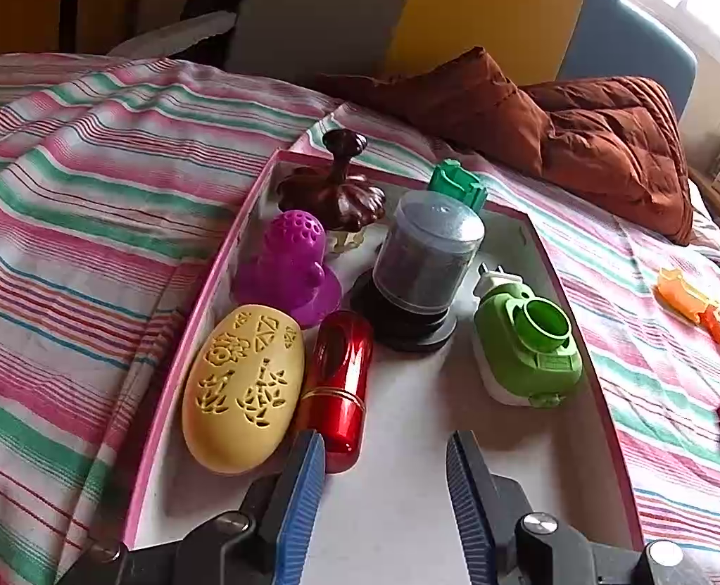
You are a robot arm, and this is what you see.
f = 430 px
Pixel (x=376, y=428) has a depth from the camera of 18 cm.
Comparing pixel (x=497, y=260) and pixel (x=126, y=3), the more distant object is pixel (x=126, y=3).
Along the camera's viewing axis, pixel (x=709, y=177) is 102 cm out.
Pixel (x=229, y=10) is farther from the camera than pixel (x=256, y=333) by 70 cm.
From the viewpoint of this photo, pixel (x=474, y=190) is 24 cm away.
